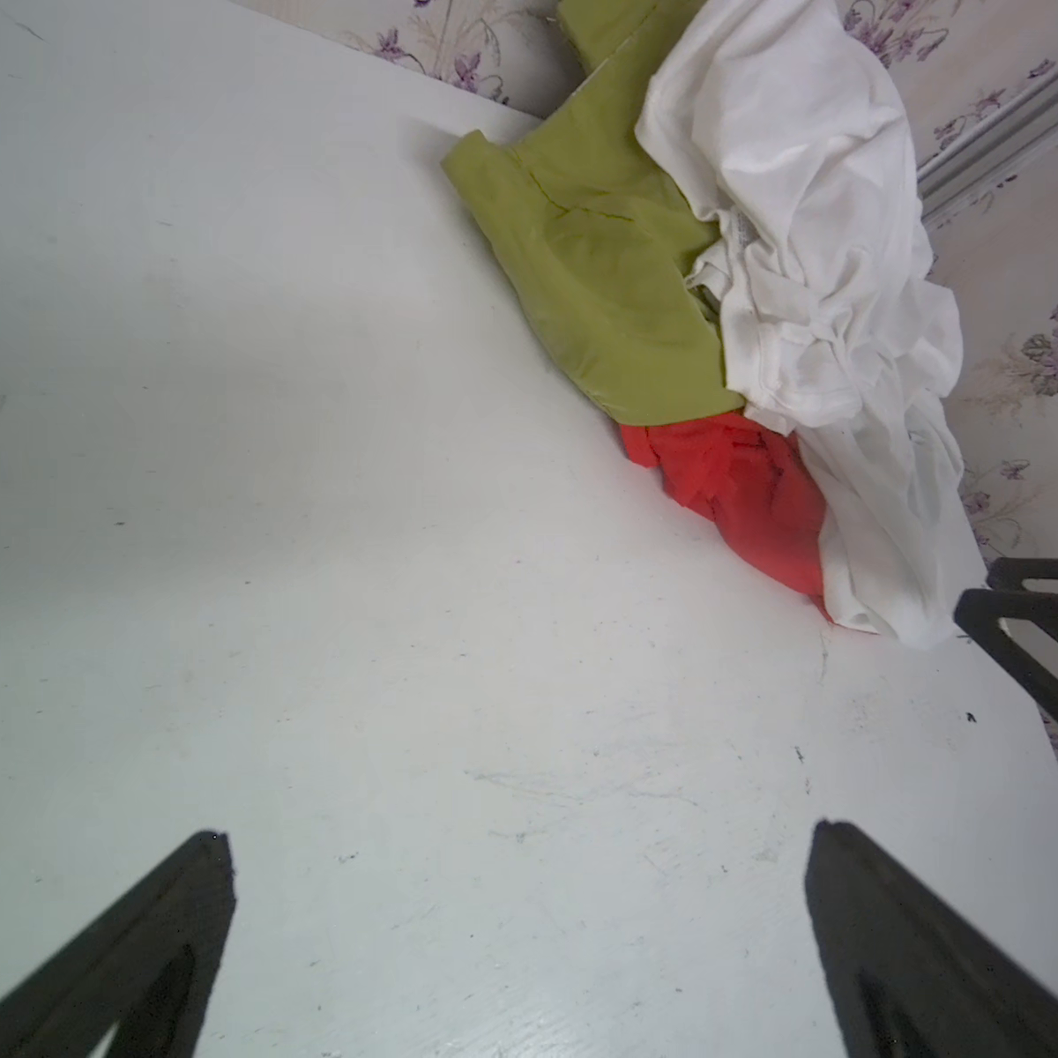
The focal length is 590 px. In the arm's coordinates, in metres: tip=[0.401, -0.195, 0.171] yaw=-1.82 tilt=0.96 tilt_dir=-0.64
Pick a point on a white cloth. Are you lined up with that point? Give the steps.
White cloth: pixel (775, 119)
Going straight down, the gripper lands at: (312, 822)
Gap right in the picture ≈ 0.175 m
Gap up in the picture ≈ 0.322 m
Picture right, in the arm's axes = (cos(yaw), sin(yaw)) = (cos(-1.82), sin(-1.82)) = (-0.247, -0.969)
Picture up, in the arm's axes = (-sin(yaw), cos(yaw)) = (0.969, -0.247)
Move = gap right · picture right + gap up · picture up = 0.175 · (-0.247, -0.969) + 0.322 · (0.969, -0.247) = (0.269, -0.249) m
Target = tip + move = (0.401, -0.195) + (0.269, -0.249) = (0.670, -0.444) m
Distance to move = √(0.269² + (-0.249)²) = 0.367 m
Lined up (within 0.02 m)? 0.367 ≥ 0.02, so no
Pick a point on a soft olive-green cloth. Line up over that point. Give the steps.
Soft olive-green cloth: pixel (599, 236)
Going straight down, the gripper lands at: (312, 822)
Gap right in the picture ≈ 0.112 m
Gap up in the picture ≈ 0.284 m
Picture right, in the arm's axes = (cos(yaw), sin(yaw)) = (cos(-1.82), sin(-1.82)) = (-0.247, -0.969)
Picture up, in the arm's axes = (-sin(yaw), cos(yaw)) = (0.969, -0.247)
Move = gap right · picture right + gap up · picture up = 0.112 · (-0.247, -0.969) + 0.284 · (0.969, -0.247) = (0.248, -0.179) m
Target = tip + move = (0.401, -0.195) + (0.248, -0.179) = (0.649, -0.374) m
Distance to move = √(0.248² + (-0.179)²) = 0.306 m
Already lined up (within 0.02 m)? 0.306 ≥ 0.02, so no
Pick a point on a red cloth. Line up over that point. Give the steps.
Red cloth: pixel (733, 472)
Going straight down, the gripper lands at: (312, 822)
Gap right in the picture ≈ 0.226 m
Gap up in the picture ≈ 0.180 m
Picture right, in the arm's axes = (cos(yaw), sin(yaw)) = (cos(-1.82), sin(-1.82)) = (-0.247, -0.969)
Picture up, in the arm's axes = (-sin(yaw), cos(yaw)) = (0.969, -0.247)
Move = gap right · picture right + gap up · picture up = 0.226 · (-0.247, -0.969) + 0.180 · (0.969, -0.247) = (0.119, -0.263) m
Target = tip + move = (0.401, -0.195) + (0.119, -0.263) = (0.520, -0.458) m
Distance to move = √(0.119² + (-0.263)²) = 0.289 m
Already lined up (within 0.02 m)? 0.289 ≥ 0.02, so no
